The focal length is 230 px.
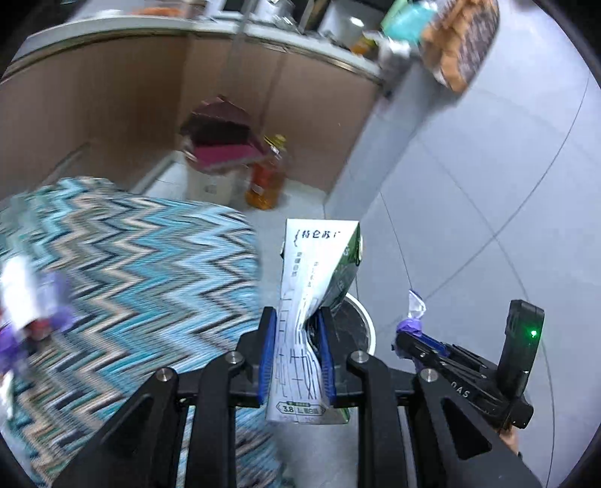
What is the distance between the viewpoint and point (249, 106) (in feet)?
2.89

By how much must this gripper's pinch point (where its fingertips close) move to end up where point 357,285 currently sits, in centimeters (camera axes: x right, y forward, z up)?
(25.8, 83.1, -10.3)

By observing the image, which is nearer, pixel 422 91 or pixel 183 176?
pixel 422 91

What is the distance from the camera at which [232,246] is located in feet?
0.94

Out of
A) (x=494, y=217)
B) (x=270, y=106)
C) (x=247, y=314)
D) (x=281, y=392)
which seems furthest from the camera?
(x=270, y=106)

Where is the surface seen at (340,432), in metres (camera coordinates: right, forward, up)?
(0.131, 0.546, -0.554)

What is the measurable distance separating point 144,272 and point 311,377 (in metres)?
0.22

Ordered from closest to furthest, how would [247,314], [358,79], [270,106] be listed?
[247,314] < [358,79] < [270,106]

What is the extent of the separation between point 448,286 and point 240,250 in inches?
19.22

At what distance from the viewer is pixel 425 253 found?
59.6cm

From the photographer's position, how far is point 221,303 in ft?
0.78

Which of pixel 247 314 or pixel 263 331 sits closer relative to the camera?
pixel 263 331

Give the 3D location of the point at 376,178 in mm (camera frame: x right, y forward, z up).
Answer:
(347, 931, 326)

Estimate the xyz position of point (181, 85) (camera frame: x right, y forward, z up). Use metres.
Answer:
(-0.550, 0.778, 0.796)

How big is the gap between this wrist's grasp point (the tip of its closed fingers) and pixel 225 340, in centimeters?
12.1

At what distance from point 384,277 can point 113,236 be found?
2.559 feet

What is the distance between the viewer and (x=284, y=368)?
0.10m

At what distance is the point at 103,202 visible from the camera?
0.24 meters

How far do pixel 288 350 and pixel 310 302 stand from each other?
0.086 ft

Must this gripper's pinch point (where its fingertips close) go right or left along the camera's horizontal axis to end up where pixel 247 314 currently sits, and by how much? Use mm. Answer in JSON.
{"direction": "left", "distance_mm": 54}

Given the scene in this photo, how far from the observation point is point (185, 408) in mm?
64

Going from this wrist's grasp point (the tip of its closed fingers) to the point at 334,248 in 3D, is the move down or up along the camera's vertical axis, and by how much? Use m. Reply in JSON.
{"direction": "up", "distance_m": 0.037}

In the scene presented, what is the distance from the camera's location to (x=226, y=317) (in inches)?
8.99

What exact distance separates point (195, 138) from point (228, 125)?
13.6 centimetres

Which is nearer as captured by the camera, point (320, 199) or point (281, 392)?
point (281, 392)

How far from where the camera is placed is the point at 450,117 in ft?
1.77

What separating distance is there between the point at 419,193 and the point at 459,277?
1.133 feet
